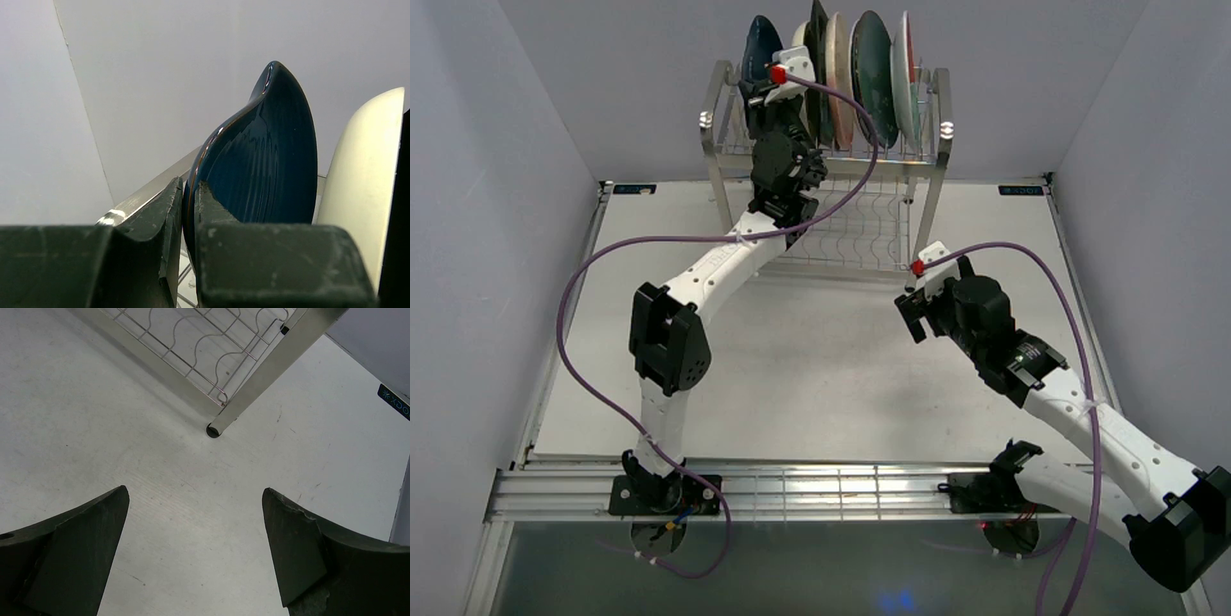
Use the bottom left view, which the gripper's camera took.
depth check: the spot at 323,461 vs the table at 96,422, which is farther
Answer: Between the spot at 323,461 and the table at 96,422, the object deeper in the scene is the spot at 323,461.
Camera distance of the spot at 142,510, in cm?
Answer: From where the picture was taken, the spot at 142,510 is about 32.2cm away.
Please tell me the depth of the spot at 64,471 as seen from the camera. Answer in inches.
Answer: The spot at 64,471 is at a depth of 12.0in.
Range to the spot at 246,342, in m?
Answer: The distance between the lens and the spot at 246,342 is 0.431m.
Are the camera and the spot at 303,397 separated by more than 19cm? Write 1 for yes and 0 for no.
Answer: 1
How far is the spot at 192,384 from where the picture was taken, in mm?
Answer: Along the camera's viewing axis, the spot at 192,384 is 296mm out.
